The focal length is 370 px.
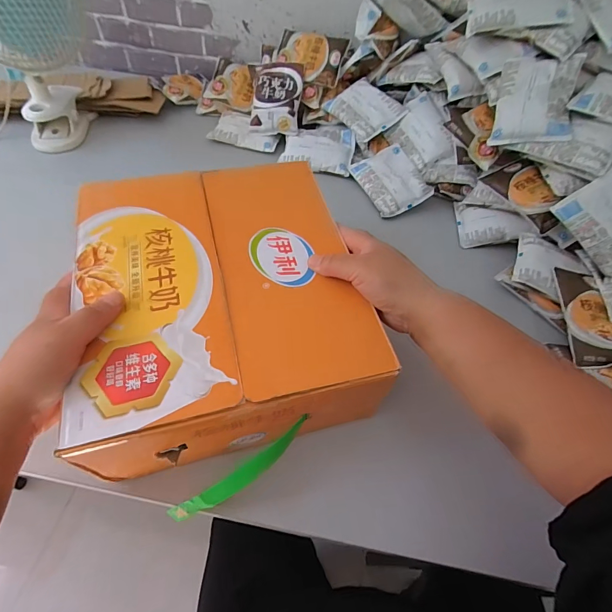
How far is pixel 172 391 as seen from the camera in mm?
295

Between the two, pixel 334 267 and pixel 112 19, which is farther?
pixel 112 19

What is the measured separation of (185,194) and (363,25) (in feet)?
1.544

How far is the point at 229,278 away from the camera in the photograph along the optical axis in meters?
0.367

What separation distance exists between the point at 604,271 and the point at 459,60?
0.378 m

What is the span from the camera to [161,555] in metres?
0.996

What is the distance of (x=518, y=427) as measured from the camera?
28.9 cm

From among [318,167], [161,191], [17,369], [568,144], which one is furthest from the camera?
[318,167]

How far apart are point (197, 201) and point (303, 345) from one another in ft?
0.703

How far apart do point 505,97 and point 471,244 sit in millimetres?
202

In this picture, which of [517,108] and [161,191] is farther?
[517,108]

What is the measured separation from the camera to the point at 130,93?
2.275ft

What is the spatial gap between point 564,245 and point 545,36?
0.279 m

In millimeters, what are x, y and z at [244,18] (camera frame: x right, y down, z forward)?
(-118, -549, 712)

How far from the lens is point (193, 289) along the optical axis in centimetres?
35.6

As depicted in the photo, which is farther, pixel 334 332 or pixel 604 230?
pixel 604 230

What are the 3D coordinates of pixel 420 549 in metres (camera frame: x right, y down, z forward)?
(0.102, 0.218, 0.334)

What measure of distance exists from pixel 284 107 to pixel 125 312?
491 millimetres

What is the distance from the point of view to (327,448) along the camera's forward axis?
0.370m

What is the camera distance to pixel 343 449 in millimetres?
369

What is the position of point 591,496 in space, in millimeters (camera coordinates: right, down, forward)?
(189, 127, 247)

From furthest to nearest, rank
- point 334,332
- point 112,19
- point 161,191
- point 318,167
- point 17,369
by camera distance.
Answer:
point 112,19 → point 318,167 → point 161,191 → point 334,332 → point 17,369

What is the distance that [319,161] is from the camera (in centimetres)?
64.1
